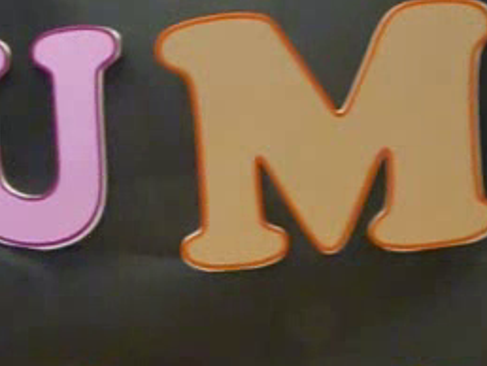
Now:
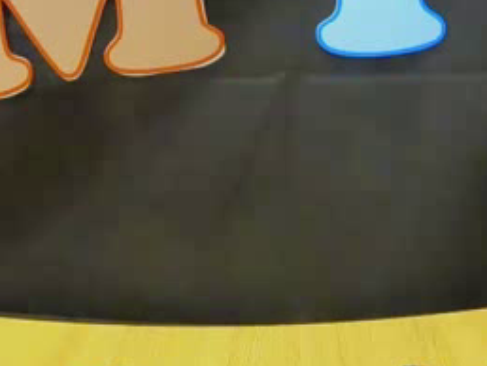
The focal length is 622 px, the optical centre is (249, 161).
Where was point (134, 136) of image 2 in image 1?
[392, 308]
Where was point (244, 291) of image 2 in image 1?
out of view
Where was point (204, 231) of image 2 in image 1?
out of view
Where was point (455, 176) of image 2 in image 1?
out of view
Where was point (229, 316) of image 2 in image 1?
out of view
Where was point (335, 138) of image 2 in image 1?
out of view
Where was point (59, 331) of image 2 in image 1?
out of view
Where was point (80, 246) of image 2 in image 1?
out of view
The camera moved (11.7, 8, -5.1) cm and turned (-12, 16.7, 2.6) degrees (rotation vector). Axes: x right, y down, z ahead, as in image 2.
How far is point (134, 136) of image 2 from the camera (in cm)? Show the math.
In image 1: (392, 308)
Lens distortion: too large to triangulate
Depth by eye: about 73.0 cm
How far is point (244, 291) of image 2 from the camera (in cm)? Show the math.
In image 1: out of view, so can't triangulate
Depth by eye: about 77.7 cm
